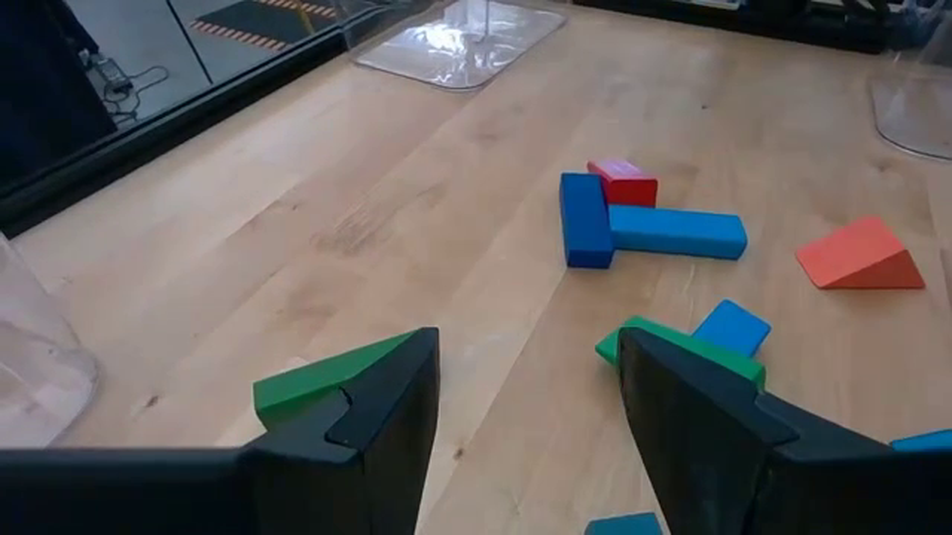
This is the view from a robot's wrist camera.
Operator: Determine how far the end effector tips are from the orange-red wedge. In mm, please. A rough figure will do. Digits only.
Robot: 239
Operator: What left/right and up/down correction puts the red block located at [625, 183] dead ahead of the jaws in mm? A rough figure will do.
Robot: right by 76; up by 7
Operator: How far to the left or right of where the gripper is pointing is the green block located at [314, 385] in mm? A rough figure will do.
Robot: left by 76
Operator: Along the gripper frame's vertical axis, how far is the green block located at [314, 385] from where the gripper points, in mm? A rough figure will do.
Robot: down by 53
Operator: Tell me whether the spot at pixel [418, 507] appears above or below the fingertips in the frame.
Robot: Below.
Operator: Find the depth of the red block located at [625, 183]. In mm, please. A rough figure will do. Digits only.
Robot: 287
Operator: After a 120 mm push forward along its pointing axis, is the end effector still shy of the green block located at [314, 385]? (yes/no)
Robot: No.
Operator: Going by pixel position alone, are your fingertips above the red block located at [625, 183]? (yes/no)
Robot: No.
